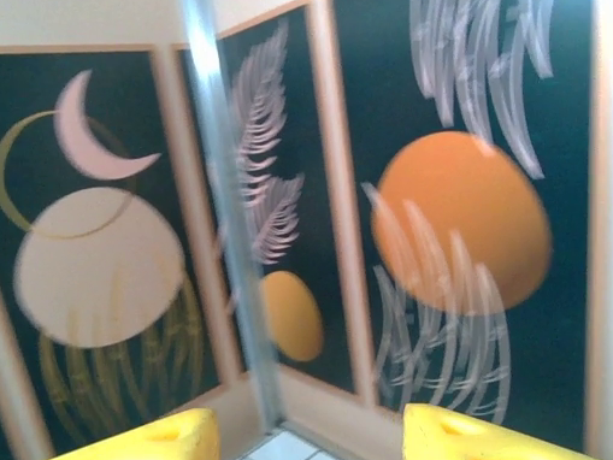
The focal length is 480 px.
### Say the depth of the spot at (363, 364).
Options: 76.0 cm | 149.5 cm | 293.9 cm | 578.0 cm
76.0 cm

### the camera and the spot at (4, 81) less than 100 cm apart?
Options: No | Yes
Yes

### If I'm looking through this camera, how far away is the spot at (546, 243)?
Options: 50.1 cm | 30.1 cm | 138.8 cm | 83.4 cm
50.1 cm

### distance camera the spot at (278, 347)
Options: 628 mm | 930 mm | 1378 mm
930 mm

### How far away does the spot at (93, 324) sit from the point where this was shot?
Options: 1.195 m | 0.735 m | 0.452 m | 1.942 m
0.735 m

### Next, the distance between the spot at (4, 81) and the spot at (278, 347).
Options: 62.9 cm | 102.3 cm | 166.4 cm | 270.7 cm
62.9 cm

